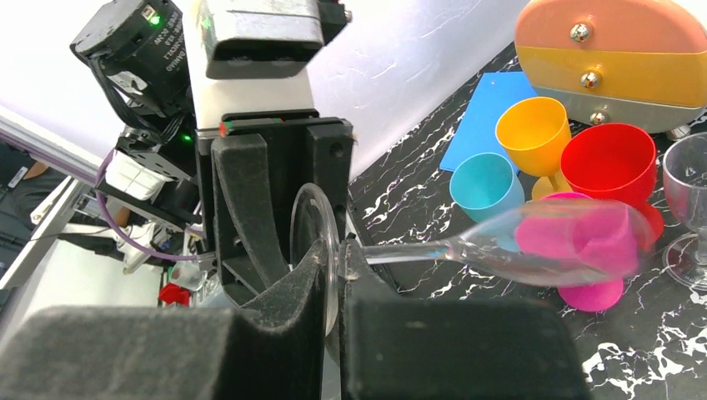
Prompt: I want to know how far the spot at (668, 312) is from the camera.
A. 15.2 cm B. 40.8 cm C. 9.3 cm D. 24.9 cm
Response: B

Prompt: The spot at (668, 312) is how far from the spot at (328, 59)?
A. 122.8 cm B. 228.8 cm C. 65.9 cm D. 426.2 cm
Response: C

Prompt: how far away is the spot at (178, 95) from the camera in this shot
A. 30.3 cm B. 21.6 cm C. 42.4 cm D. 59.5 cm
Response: B

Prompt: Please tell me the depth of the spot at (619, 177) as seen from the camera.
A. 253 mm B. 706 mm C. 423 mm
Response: C

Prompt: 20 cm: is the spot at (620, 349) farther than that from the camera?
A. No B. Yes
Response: B

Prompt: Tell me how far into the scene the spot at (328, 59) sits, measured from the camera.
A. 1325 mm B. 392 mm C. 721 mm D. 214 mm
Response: C

